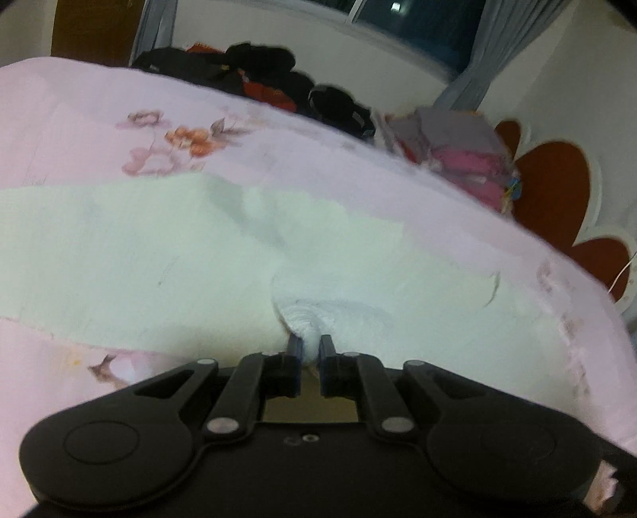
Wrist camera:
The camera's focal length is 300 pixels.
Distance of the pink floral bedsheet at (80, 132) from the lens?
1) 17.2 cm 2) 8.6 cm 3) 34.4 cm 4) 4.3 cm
1) 17.2 cm
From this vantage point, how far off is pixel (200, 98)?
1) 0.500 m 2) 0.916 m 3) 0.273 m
3) 0.273 m
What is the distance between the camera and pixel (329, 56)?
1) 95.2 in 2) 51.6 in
2) 51.6 in
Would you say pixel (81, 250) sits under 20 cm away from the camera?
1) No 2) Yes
2) Yes
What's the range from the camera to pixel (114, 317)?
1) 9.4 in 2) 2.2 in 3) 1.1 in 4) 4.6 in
4) 4.6 in
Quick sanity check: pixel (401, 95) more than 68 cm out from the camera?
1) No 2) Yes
2) Yes
